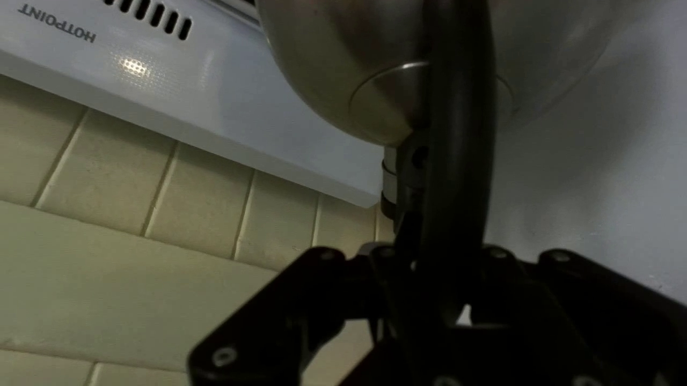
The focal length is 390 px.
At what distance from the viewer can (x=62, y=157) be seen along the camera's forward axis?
0.349 meters

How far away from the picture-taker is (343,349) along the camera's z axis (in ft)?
1.440

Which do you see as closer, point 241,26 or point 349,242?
point 241,26

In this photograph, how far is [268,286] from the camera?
0.357ft

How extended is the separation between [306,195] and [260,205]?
0.062 meters

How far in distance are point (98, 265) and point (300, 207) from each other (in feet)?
0.690

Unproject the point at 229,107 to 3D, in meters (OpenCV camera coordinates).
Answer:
(-0.101, -0.076, 0.341)

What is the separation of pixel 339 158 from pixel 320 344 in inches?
11.12

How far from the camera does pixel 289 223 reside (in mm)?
449

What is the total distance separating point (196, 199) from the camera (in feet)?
1.314

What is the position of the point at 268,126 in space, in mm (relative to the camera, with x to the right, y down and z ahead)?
(-71, -62, 357)

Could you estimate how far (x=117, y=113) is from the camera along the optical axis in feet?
1.050

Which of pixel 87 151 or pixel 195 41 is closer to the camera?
pixel 195 41

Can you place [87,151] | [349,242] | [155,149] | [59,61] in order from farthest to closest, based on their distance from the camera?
[349,242] → [155,149] → [87,151] → [59,61]

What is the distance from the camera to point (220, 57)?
338 millimetres

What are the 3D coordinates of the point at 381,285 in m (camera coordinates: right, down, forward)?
(0.009, 0.024, 0.103)

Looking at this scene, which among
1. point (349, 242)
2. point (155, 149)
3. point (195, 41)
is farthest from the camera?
point (349, 242)

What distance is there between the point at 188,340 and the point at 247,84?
0.752 feet

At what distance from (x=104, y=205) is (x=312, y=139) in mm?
196

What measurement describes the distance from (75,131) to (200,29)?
0.505 feet

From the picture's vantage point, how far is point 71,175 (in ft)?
1.139

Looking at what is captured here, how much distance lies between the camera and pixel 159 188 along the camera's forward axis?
0.384 meters

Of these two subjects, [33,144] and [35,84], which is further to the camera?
[33,144]
